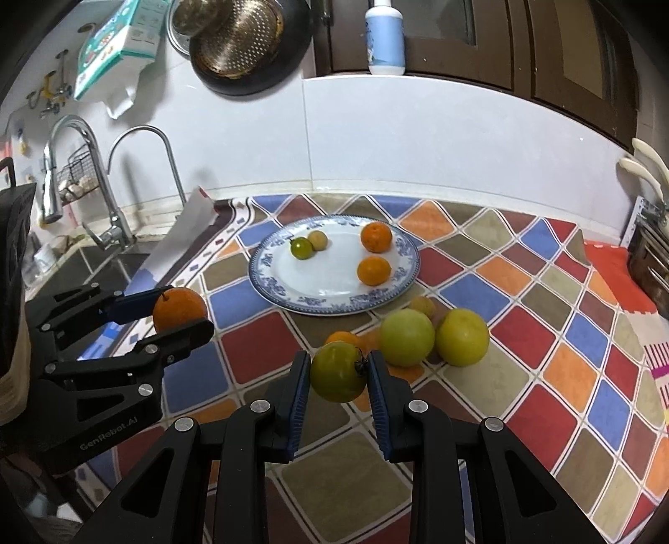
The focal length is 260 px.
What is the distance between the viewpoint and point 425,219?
1.285 ft

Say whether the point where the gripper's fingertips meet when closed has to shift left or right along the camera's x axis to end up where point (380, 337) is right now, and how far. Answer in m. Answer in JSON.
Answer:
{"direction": "right", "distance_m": 0.034}

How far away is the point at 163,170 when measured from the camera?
450mm

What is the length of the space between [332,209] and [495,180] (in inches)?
11.59

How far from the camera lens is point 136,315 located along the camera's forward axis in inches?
5.29

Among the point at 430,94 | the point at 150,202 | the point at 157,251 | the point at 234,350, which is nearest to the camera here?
the point at 234,350

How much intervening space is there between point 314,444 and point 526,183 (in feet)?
1.630

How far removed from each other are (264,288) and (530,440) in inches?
12.12

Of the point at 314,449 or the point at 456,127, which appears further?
the point at 456,127

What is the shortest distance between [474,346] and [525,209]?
34.8cm

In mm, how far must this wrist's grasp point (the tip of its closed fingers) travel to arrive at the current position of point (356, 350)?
15

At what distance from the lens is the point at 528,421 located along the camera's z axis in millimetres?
153

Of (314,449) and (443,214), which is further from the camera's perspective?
(443,214)

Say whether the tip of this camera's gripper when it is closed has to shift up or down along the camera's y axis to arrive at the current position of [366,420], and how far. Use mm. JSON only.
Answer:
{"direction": "down", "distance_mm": 65}

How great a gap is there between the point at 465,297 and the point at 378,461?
0.666ft

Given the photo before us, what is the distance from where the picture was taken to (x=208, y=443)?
6.1cm

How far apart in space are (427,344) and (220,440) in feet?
0.552

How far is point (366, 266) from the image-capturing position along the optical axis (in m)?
0.283

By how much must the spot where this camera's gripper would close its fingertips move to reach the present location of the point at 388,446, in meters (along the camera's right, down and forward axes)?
(0.014, 0.010, -0.064)

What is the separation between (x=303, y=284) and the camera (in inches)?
11.94

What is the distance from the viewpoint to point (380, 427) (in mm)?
78

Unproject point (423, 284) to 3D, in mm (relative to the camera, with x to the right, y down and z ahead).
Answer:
(100, -3, 293)

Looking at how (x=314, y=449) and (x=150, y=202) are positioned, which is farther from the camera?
(x=150, y=202)

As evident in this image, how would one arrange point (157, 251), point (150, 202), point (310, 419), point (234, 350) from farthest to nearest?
1. point (150, 202)
2. point (157, 251)
3. point (234, 350)
4. point (310, 419)

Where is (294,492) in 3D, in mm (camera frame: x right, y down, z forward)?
(-30, 143, 136)

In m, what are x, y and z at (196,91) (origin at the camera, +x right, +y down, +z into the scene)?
(-0.268, -0.372, 0.324)

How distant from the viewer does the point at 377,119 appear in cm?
34.0
